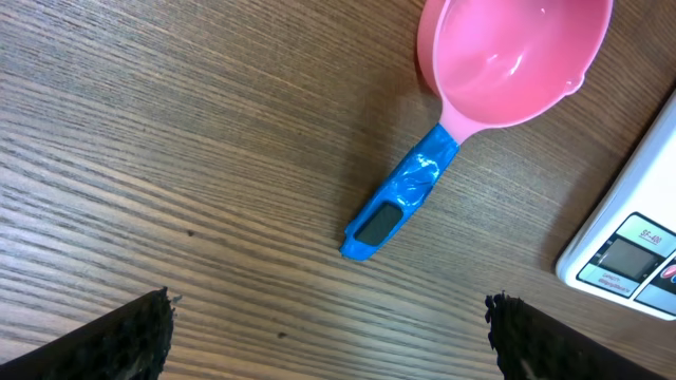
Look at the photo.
[request] Stitching this image onto the right end of a panorama, would the pink scoop at pixel [508, 51] sit nearer the stitch line than the far edge?
[reply] no
[request] To look directly at the pink scoop at pixel [508, 51], should a person facing the camera head-on turn right or left?
[reply] left
